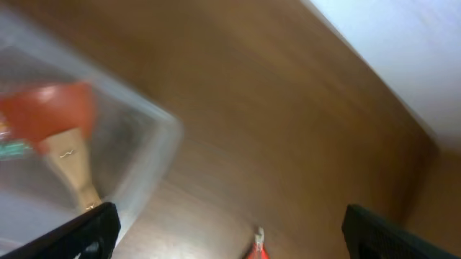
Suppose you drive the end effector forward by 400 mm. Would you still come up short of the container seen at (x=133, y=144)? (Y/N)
N
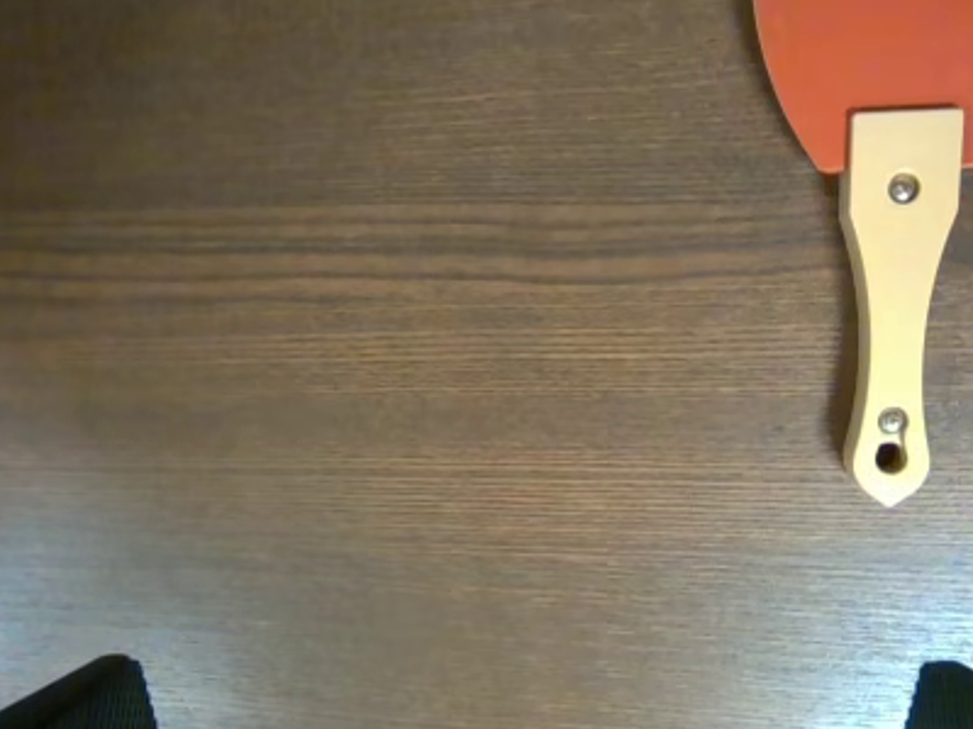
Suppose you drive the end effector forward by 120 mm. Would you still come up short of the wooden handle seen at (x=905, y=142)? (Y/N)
Y
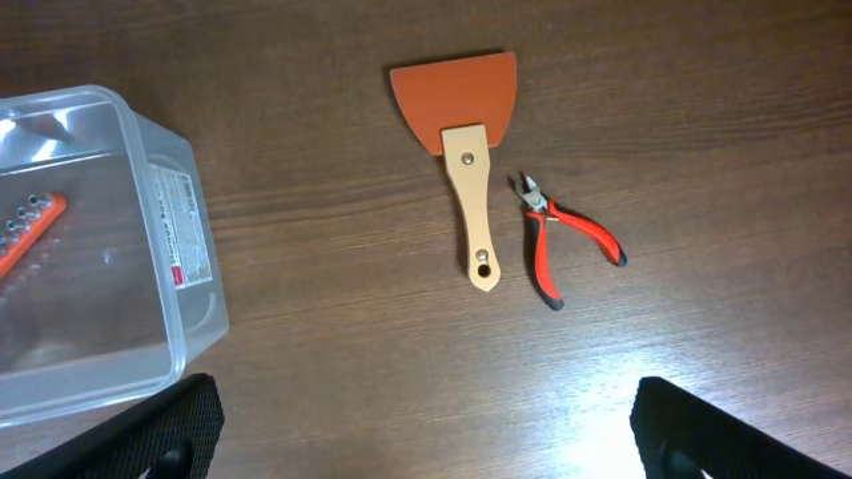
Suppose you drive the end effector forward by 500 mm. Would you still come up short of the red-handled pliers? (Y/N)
N
